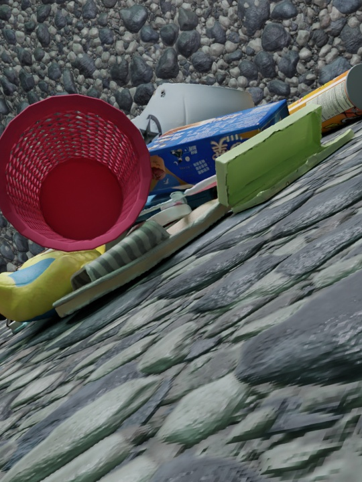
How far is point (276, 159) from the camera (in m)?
0.738
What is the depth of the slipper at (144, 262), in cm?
75.7
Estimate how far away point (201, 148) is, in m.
0.887
